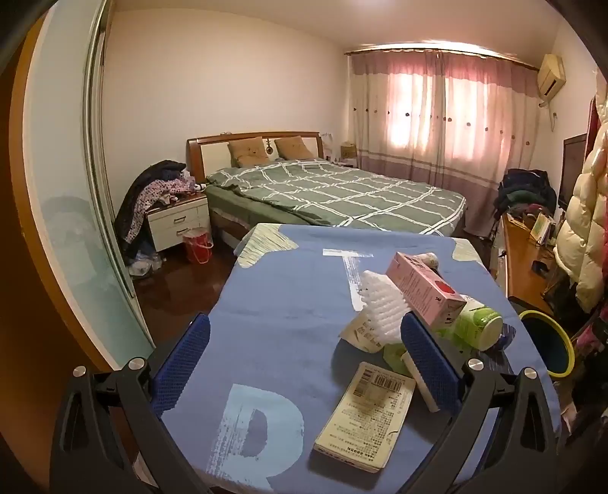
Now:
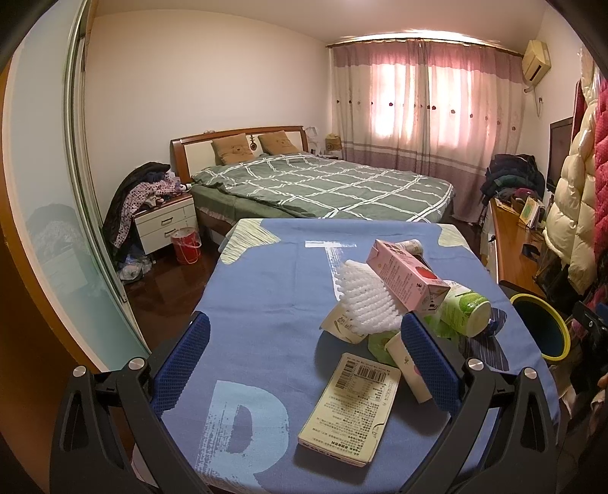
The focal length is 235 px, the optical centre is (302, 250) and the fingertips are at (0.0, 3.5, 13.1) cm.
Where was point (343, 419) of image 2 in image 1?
[359, 426]
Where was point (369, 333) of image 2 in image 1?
[388, 343]
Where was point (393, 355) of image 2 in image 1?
[408, 365]
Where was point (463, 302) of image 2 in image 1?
[477, 316]
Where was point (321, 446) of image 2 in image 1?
[337, 451]
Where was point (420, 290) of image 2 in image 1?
[439, 303]
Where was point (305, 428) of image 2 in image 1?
[322, 434]
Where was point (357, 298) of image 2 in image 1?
[381, 309]
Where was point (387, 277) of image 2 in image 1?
[406, 289]
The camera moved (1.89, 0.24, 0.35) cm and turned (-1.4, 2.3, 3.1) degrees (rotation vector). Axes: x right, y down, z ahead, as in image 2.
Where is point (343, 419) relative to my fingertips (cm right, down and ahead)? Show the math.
Match in image 1: (359, 426)
Lens distortion: too large to triangulate
Estimated depth: about 18.4 cm
Right of the camera: about 4.1 cm
Down from the camera: about 16.6 cm
From the fingertips = (right, down, depth) - fingertips = (4.1, 16.6, 18.4) - (0.0, 3.5, 13.1) = (4.1, 13.1, 5.3) cm
Between the fingers? no
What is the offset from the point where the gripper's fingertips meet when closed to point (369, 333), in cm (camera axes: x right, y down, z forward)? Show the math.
Match in image 1: (388, 343)
Lens distortion: too large to triangulate
Estimated depth: about 21.1 cm
Right of the camera: about 6.5 cm
Down from the camera: about 8.0 cm
From the fingertips = (right, down, depth) - fingertips = (6.5, 8.0, 21.1) - (0.0, 3.5, 13.1) = (6.5, 4.5, 8.0) cm
Between the fingers? no
